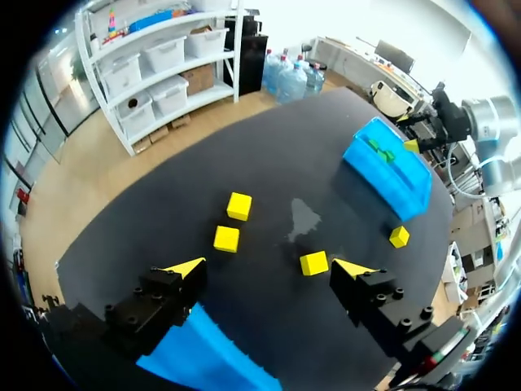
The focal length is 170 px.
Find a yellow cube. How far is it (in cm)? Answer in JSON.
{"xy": [239, 204], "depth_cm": 24.9}
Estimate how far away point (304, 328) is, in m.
0.205
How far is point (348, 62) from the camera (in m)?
1.962
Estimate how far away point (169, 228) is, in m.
0.244
